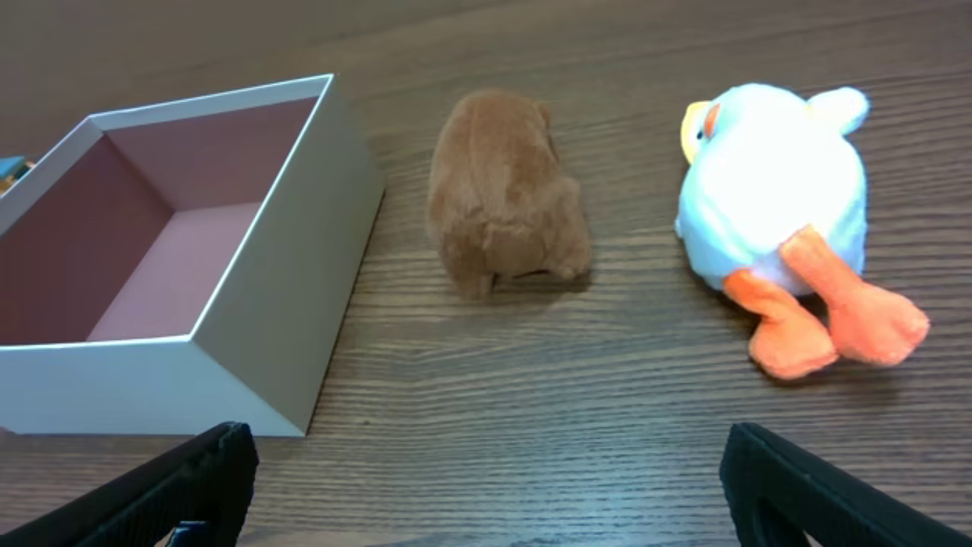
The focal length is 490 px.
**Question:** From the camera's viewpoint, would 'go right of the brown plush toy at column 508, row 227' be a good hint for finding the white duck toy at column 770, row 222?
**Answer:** yes

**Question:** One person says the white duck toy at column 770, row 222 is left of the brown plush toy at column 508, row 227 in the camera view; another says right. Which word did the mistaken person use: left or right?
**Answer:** left

